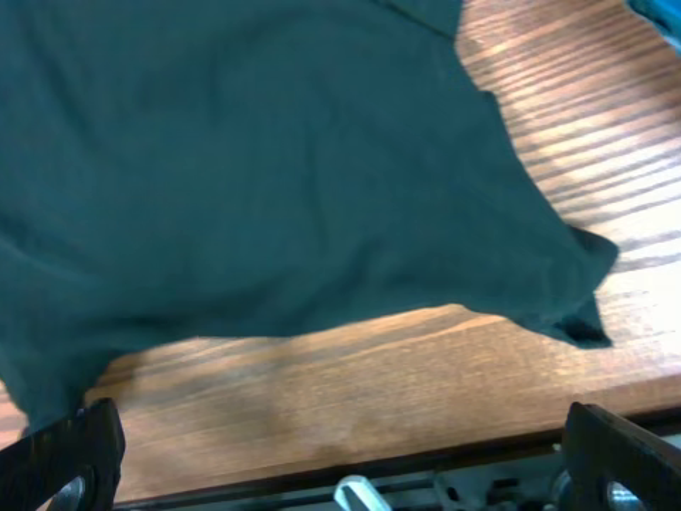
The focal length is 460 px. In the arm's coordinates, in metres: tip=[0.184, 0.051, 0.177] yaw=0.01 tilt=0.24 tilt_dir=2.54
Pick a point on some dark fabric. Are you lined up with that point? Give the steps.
Dark fabric: pixel (205, 168)
Where the gripper would land: (419, 224)
Error right in the picture ≈ -0.137 m
Error up in the picture ≈ 0.030 m
Picture right, in the arm's axes = (cos(yaw), sin(yaw)) = (cos(0.01), sin(0.01)) = (1.000, 0.010)
Picture up, in the arm's axes = (-sin(yaw), cos(yaw)) = (-0.010, 1.000)
Move = error right × picture right + error up × picture up = -0.137 × (1.000, 0.010) + 0.030 × (-0.010, 1.000) = (-0.137, 0.029) m
Goal = tip + move = (0.184, 0.051) + (-0.137, 0.029) = (0.047, 0.080) m
Length of the move = √((-0.137)² + 0.029²) = 0.140 m
Lined up (within 0.02 m)? 0.140 ≥ 0.02, so no
